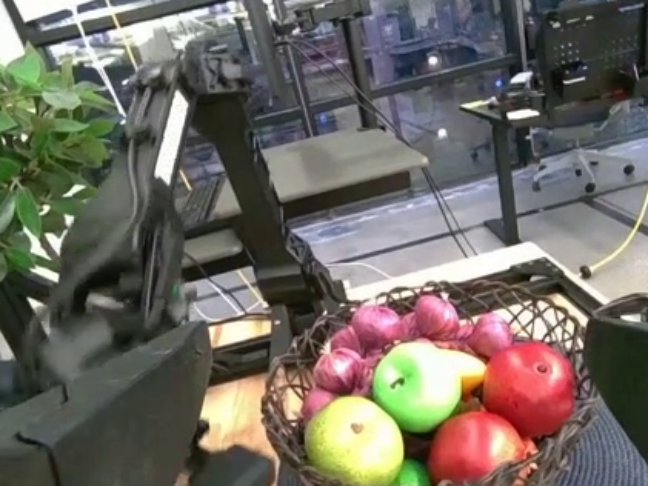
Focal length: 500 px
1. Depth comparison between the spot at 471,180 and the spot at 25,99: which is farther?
the spot at 471,180
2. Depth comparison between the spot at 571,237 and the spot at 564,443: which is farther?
the spot at 571,237
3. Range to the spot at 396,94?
around 3.59 metres
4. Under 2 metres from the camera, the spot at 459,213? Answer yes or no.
no
